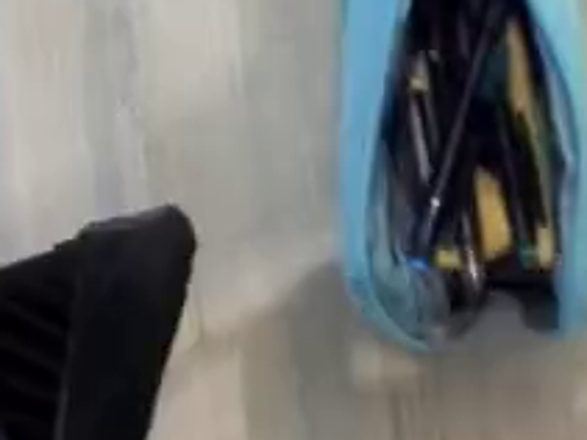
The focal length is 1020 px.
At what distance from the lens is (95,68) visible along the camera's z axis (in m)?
0.445

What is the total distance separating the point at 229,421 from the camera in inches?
17.26

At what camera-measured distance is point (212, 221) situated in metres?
0.439

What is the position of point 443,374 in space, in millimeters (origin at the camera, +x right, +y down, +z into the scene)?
(63, 64, 426)

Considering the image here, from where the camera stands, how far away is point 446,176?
0.381m

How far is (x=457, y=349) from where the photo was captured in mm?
425

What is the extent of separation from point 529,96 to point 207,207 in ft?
0.473

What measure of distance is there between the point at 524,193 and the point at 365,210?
0.273ft

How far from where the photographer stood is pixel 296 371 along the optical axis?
1.425 feet

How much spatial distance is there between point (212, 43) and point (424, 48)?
9.6 cm

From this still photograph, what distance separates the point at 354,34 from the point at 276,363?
0.480 feet

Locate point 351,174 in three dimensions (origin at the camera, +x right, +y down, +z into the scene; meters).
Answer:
(0.020, -0.016, 0.348)

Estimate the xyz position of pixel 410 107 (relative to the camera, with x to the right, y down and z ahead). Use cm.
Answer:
(4.6, -4.4, 39.6)

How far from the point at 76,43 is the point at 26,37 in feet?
0.071

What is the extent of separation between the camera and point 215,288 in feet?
1.439

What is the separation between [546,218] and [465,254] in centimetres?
3.6

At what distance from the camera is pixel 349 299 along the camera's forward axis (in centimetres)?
43.1

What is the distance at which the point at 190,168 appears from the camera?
0.440 metres
